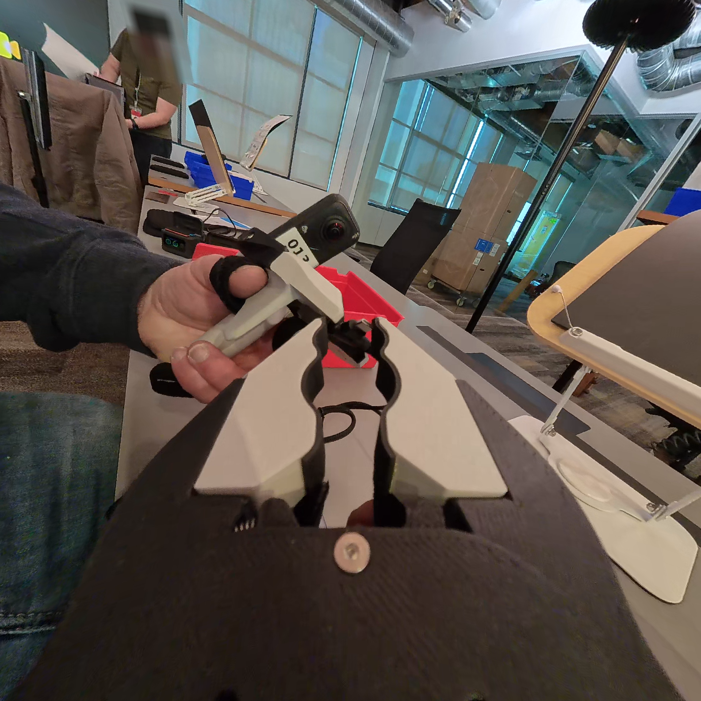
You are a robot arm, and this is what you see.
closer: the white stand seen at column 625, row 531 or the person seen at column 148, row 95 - the white stand
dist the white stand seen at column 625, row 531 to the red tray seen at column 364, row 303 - 0.46m
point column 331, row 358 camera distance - 0.45m
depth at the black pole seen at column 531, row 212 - 1.66m
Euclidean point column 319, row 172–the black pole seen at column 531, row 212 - 4.19m
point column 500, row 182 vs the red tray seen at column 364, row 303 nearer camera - the red tray seen at column 364, row 303
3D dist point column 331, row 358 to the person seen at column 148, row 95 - 2.89m
